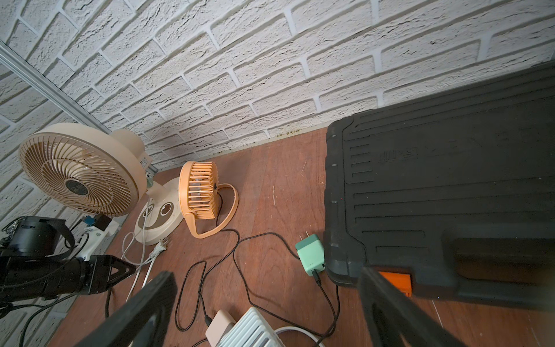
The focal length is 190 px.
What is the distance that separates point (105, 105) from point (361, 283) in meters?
0.841

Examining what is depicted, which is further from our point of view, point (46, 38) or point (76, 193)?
point (46, 38)

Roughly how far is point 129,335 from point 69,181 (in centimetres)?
52.5

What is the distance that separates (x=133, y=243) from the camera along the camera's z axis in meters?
0.612

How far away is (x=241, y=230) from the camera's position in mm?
435

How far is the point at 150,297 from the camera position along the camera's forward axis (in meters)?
0.075

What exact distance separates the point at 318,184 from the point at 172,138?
54.4 centimetres

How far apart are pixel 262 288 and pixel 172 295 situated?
0.279m

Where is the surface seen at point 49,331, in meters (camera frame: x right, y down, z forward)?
(-0.626, 0.432, 0.558)

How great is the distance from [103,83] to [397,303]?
0.806 metres

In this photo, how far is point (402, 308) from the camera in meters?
0.072

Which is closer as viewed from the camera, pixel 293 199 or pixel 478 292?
pixel 478 292

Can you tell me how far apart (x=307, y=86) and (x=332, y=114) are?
9.7 cm

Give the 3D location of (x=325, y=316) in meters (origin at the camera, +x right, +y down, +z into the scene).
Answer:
(0.079, 0.188, 0.268)

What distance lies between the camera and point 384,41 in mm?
387

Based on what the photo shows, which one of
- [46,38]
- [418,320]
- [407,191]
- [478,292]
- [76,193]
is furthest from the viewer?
[46,38]

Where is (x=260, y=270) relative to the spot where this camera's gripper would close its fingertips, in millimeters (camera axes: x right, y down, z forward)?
(-15, 119, 261)

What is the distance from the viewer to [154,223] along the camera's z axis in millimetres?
569

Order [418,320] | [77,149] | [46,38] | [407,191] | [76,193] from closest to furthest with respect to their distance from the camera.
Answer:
1. [418,320]
2. [407,191]
3. [77,149]
4. [76,193]
5. [46,38]

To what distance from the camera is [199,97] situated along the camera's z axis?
0.553 m

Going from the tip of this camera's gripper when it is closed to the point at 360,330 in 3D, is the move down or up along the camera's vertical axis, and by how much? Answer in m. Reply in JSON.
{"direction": "down", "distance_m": 0.136}

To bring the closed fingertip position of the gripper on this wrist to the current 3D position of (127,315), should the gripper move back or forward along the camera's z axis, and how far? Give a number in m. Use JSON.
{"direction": "back", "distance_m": 0.029}

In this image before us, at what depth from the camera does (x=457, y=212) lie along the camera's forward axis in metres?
0.203

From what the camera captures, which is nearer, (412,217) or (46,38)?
(412,217)

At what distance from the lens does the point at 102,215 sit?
475 mm

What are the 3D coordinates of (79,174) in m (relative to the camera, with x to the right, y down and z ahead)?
(-0.403, 0.009, 0.416)

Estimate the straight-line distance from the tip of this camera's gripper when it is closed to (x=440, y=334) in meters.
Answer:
0.064
